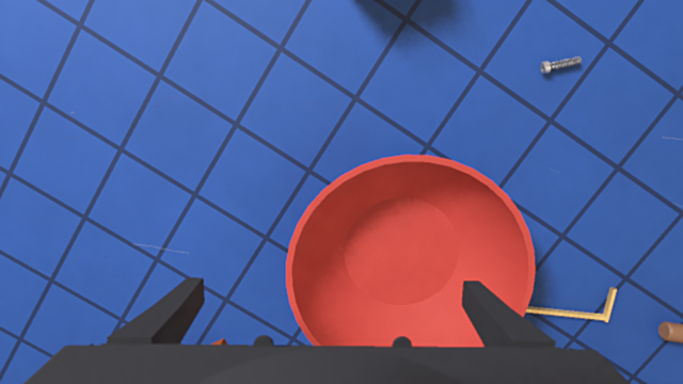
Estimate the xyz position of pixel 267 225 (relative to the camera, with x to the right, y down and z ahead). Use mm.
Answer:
(-42, 19, 243)

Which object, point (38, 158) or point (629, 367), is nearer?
point (38, 158)

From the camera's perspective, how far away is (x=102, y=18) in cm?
22.0

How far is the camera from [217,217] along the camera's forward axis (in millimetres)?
242

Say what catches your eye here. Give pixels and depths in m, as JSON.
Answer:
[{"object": "bolt", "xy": [558, 64], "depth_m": 0.216}, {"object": "hex key", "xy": [580, 314], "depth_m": 0.248}, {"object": "bowl", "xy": [406, 254], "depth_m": 0.241}]

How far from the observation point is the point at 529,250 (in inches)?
8.01

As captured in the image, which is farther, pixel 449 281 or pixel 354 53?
pixel 449 281

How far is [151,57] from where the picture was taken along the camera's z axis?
223mm

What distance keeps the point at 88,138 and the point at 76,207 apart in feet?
0.134

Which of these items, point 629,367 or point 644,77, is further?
point 629,367

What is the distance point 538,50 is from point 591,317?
153mm

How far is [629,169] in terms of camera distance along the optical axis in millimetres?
232

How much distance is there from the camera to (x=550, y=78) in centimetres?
22.2

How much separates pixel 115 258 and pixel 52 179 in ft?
0.181

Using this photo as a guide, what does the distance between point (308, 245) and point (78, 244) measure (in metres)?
0.137

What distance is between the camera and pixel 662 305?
9.81 inches

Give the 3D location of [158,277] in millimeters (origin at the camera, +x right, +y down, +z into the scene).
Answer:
(-107, 50, 251)

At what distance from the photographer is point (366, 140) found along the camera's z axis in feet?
0.757
